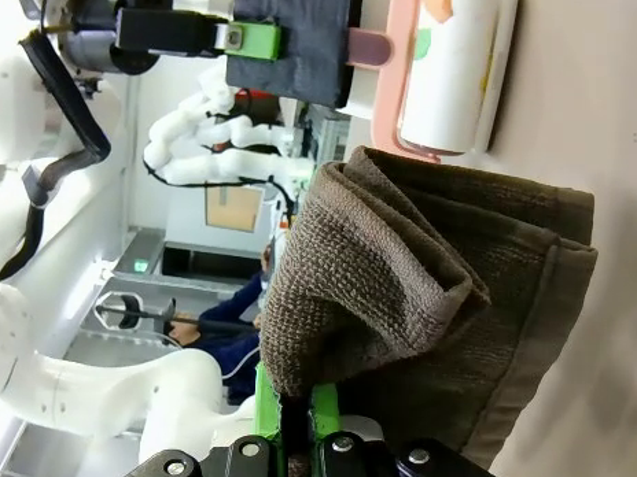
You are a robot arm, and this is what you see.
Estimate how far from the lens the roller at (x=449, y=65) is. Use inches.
10.7 in

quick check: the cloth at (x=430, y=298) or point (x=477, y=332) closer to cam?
the cloth at (x=430, y=298)

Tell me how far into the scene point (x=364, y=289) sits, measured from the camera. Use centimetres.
11.6 cm

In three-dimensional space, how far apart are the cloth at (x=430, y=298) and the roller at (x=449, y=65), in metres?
0.204 m

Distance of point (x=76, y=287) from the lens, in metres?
4.141 m

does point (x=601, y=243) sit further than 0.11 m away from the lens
yes

